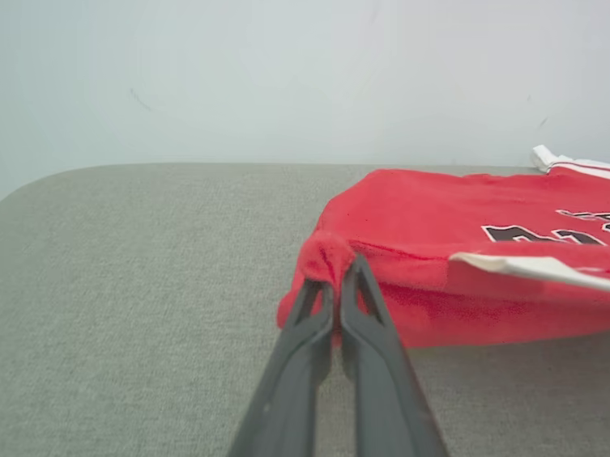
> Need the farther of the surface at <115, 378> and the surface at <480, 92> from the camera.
The surface at <480, 92>
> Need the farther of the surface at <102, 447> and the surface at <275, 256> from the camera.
The surface at <275, 256>
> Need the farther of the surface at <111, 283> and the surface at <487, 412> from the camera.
The surface at <111, 283>
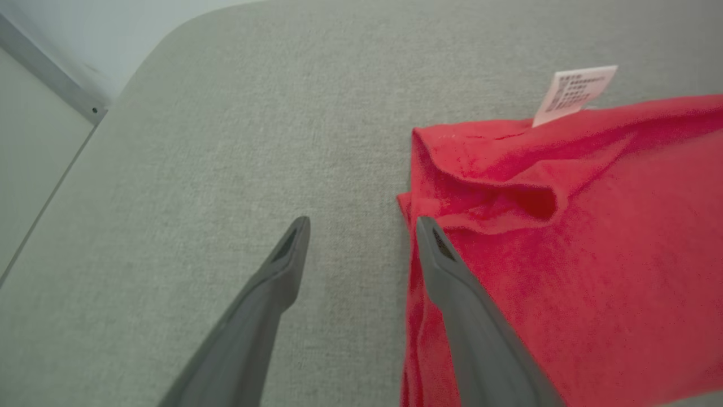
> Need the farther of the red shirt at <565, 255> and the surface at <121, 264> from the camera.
The surface at <121, 264>
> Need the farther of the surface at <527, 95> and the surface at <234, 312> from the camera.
The surface at <527, 95>
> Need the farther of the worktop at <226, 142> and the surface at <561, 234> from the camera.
The worktop at <226, 142>
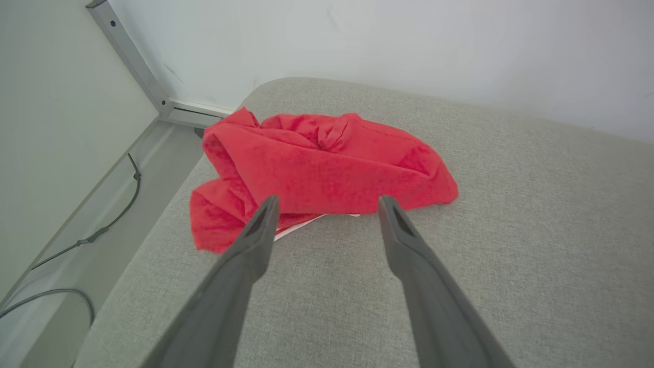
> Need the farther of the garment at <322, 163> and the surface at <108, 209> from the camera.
The surface at <108, 209>
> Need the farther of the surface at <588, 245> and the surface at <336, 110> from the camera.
The surface at <336, 110>
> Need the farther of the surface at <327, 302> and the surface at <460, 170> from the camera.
The surface at <460, 170>
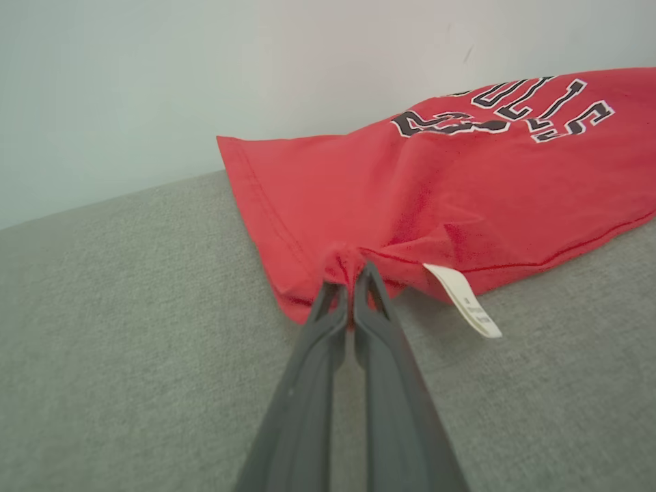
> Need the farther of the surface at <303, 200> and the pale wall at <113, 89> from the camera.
The pale wall at <113, 89>
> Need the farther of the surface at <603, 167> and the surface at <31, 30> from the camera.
The surface at <31, 30>
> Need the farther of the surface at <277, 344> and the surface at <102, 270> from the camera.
The surface at <102, 270>
